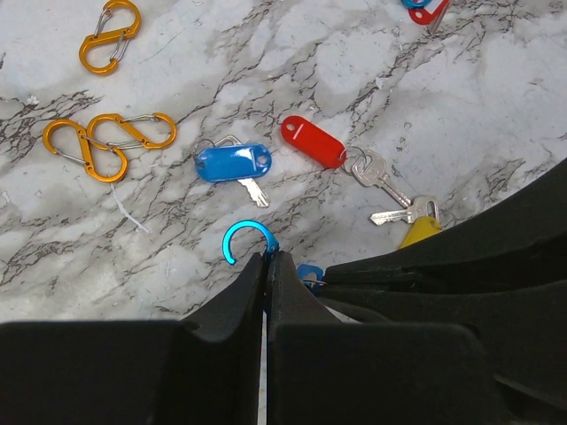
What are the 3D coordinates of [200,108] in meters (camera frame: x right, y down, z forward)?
(-0.056, -0.070, 0.224)

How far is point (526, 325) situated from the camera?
0.064 m

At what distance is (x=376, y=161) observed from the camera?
0.798 ft

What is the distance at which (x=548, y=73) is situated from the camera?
28.0 centimetres

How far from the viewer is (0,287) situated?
194mm

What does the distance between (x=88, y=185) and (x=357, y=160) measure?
17.2cm

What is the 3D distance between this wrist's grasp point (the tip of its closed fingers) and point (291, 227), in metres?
0.081

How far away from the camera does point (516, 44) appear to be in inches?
10.86

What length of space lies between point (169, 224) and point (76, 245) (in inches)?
2.14

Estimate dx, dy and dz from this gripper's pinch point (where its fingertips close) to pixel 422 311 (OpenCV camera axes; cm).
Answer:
(4.5, 0.8, -5.2)

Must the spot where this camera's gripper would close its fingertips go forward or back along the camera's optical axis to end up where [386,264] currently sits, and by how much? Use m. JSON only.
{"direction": "back", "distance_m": 0.031}

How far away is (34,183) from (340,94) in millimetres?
202

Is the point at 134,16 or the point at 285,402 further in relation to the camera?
the point at 134,16

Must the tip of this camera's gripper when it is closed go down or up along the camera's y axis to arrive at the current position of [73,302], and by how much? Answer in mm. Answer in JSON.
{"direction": "down", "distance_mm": 31}

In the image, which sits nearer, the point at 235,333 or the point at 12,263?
the point at 235,333

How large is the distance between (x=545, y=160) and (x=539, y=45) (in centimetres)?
9.5

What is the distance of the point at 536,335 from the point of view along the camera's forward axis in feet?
0.199

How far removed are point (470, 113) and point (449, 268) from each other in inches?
8.42

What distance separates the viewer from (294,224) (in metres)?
0.230

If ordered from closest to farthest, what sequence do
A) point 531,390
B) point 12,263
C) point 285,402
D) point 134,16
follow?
point 285,402 → point 531,390 → point 12,263 → point 134,16

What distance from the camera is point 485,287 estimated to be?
88mm

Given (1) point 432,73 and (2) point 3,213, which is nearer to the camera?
(2) point 3,213

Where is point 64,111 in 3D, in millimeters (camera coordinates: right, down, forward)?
(-135, -64, 208)

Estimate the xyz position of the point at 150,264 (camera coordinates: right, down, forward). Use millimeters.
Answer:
(-83, 29, 211)

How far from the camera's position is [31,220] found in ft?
0.656

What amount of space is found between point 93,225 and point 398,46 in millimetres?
243

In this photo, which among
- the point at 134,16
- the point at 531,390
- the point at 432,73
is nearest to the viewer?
the point at 531,390
